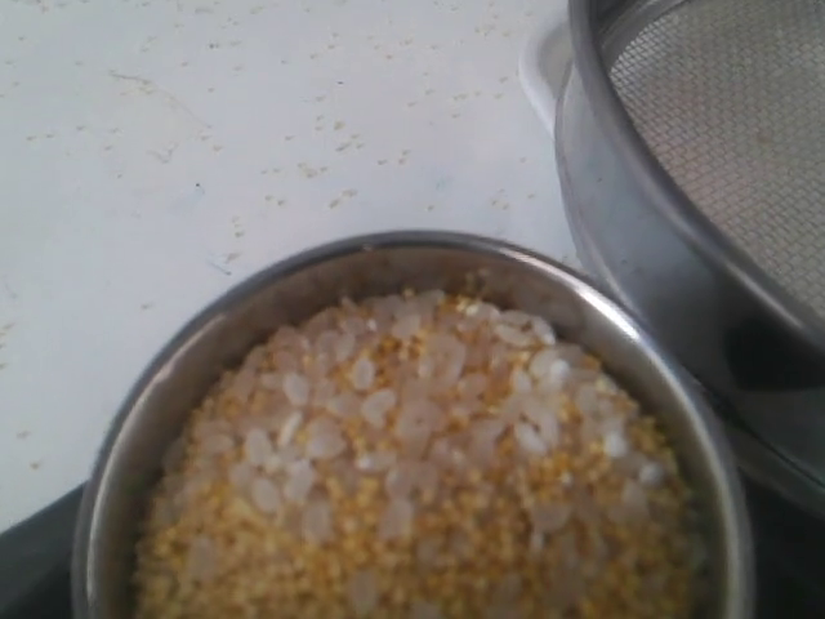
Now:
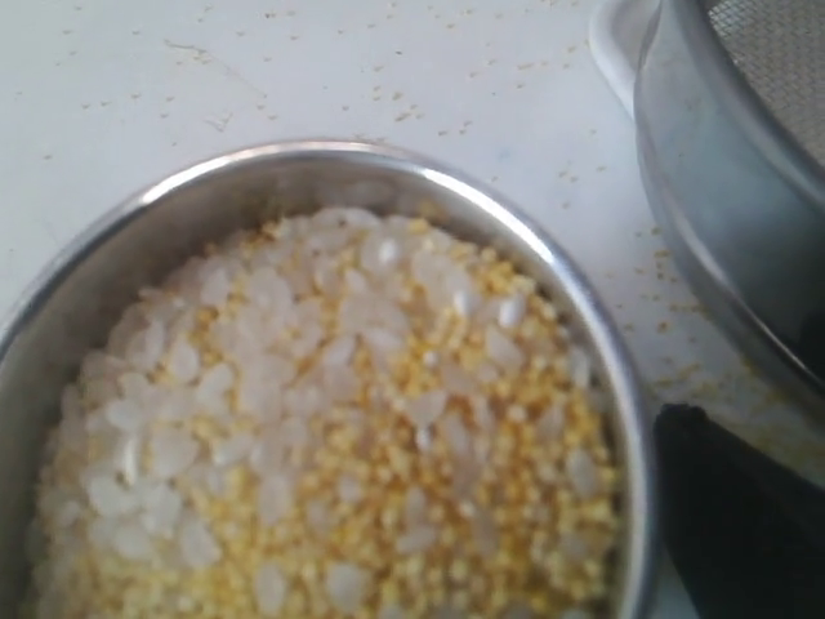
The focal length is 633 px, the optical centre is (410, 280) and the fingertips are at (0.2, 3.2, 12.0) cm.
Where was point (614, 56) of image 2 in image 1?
[540, 87]
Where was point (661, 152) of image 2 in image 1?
[578, 182]
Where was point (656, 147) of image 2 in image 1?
[572, 179]
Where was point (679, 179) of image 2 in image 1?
[592, 210]
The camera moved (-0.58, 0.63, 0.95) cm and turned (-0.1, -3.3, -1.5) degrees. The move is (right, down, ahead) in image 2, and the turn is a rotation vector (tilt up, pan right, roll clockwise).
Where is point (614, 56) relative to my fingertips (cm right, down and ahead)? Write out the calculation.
In image 1: (540, 87)
Lens distortion: small
Without the rotation = (540, 87) rotated by (0.1, 3.3, 1.5) degrees = (584, 87)
Parallax in y = 87 - 56 = 31 px
Pixels from centre = 87 - 280 = -193 px
Depth = (focal length * move down - pixels from centre * move ahead) / parallax = (633 * 0.63 - (-193) * 0.95) / 31 = (398.79 - (-183.35)) / 31 = 582.14 / 31 = 18.8 cm
Right of the camera = (x - centre x) * depth / focal length = (614 - 410) * 18.8 / 633 = 6.1 cm
Down from the camera = (y - centre y) * depth / focal length = (56 - 280) * 18.8 / 633 = -6.7 cm
Offset = (right, down, depth) - fingertips = (6.1, -6.7, 18.8) - (0.2, 3.2, 12.0) = (5.9, -9.9, 6.8) cm
Is that point where the fingertips would close? no
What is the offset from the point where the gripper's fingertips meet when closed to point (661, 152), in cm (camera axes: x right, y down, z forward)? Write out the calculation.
In image 1: (578, 182)
Lens distortion: small
Without the rotation = (578, 182) rotated by (0.1, 3.3, 1.5) degrees = (620, 184)
Parallax in x = 620 - 661 = -41 px
Pixels from centre = 620 - 410 = 210 px
Depth = (focal length * move right - pixels from centre * move ahead) / parallax = (633 * (-0.58) - 210 * 0.95) / (-41) = (-367.14 - 199.5) / (-41) = -566.64 / (-41) = 13.8 cm
Right of the camera = (x - centre x) * depth / focal length = (661 - 410) * 13.8 / 633 = 5.5 cm
Down from the camera = (y - centre y) * depth / focal length = (152 - 280) * 13.8 / 633 = -2.8 cm
Offset = (right, down, depth) - fingertips = (5.5, -2.8, 13.8) - (0.2, 3.2, 12.0) = (5.3, -6.0, 1.8) cm
Is that point where the fingertips would close? no
